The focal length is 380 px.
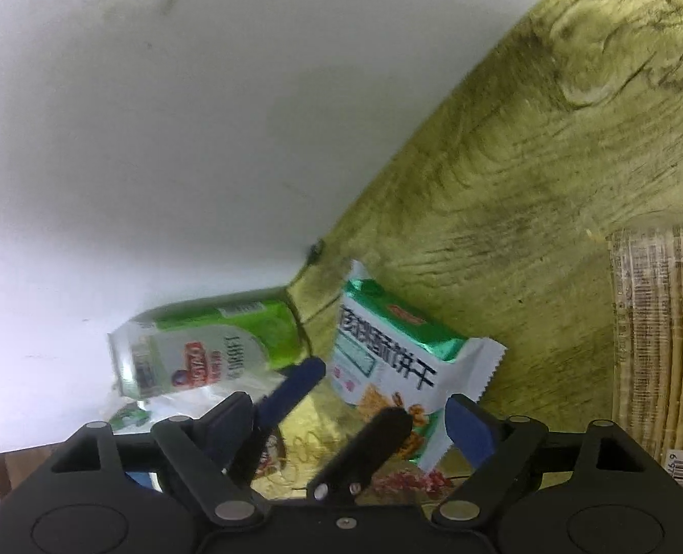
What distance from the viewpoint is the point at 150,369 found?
25.6 cm

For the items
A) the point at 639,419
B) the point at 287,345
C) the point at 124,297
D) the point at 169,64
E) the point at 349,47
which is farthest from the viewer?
the point at 287,345

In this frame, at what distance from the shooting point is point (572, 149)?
0.434ft

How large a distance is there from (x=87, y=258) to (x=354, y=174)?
0.170 metres

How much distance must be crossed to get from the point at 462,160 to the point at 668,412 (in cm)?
14.8

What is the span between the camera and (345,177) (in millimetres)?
224

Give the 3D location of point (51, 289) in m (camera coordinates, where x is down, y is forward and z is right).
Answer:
(0.004, 0.199, -0.191)

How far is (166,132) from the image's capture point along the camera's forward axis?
143 millimetres

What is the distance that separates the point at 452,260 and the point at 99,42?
7.33 inches

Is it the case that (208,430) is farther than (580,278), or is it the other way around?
(580,278)

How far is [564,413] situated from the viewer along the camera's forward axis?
14.4 centimetres

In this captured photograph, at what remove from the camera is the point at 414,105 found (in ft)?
0.601

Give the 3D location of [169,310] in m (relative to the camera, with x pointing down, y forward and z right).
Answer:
(0.026, 0.296, -0.143)

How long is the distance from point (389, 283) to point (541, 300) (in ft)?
0.331

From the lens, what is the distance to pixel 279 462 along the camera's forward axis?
1.301ft

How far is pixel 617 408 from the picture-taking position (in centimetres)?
8.9

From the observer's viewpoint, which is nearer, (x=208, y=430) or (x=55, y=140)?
(x=208, y=430)

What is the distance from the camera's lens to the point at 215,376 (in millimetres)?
289

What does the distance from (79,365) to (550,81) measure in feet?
1.458

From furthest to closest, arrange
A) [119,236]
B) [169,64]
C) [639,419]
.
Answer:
[119,236] → [169,64] → [639,419]

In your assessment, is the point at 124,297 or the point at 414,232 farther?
the point at 124,297

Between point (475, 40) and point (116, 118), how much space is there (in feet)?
0.523

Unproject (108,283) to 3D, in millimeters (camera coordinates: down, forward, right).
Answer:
(1, 224, -157)
